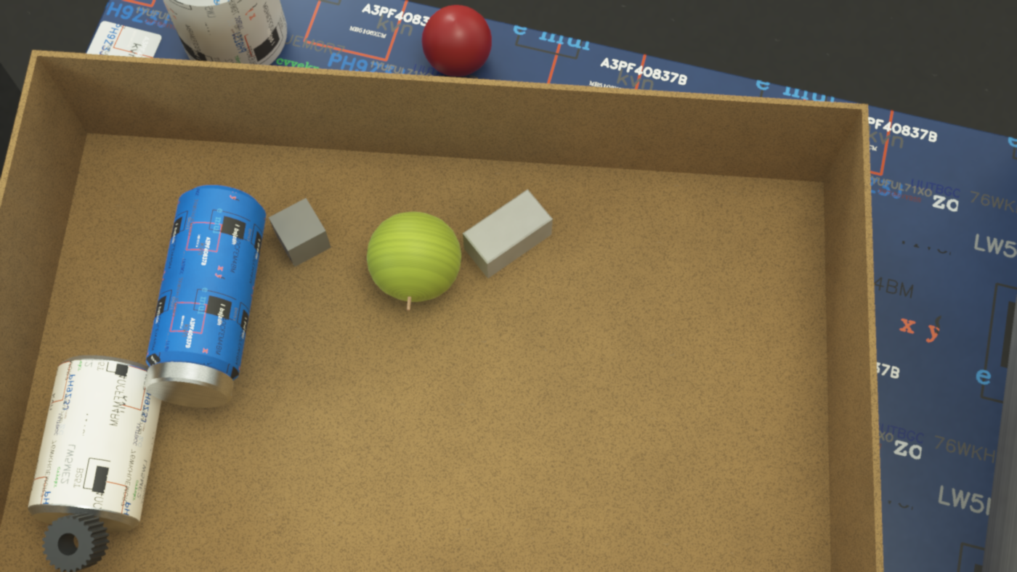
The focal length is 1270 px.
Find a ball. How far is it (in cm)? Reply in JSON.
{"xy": [456, 41], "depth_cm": 99.7}
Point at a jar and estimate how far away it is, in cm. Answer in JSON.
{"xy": [205, 297], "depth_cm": 87.8}
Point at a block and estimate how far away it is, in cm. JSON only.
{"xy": [507, 233], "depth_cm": 95.7}
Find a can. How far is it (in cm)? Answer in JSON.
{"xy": [96, 443], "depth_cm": 85.6}
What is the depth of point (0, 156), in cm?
147.9
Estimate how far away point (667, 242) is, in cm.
98.8
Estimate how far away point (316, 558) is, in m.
0.899
